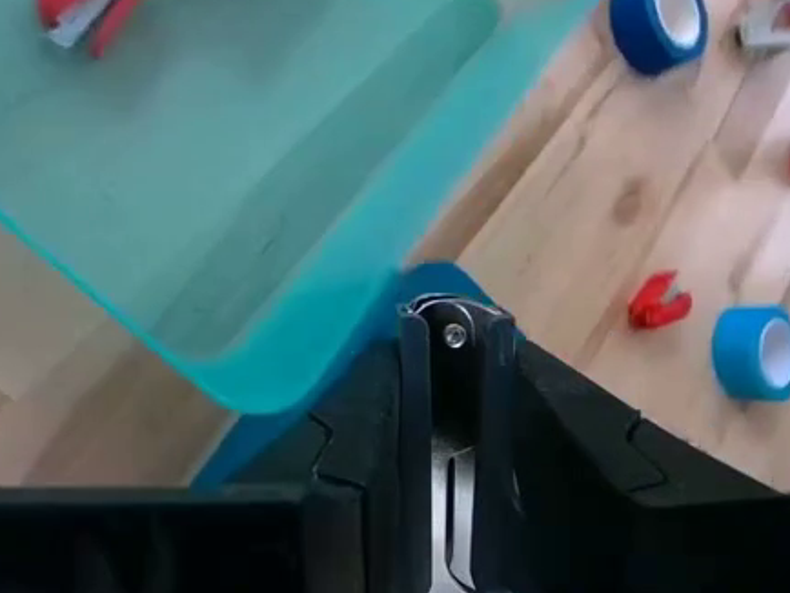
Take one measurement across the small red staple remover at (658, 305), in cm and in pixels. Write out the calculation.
Actual size ≈ 2.9 cm
Edge pixels: (649, 277), (665, 324)
Size in the image = √((665 - 649)² + (324 - 277)²) = 50 px
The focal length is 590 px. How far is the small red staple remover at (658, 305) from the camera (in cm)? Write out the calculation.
Depth = focal length · actual size / size in the image = 590 · 2.9 / 50 = 34.2 cm
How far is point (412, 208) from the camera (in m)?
0.266
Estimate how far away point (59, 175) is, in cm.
19.4
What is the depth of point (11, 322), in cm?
18.4
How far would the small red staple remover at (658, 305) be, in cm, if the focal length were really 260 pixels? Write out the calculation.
Depth = focal length · actual size / size in the image = 260 · 2.9 / 50 = 15.1 cm
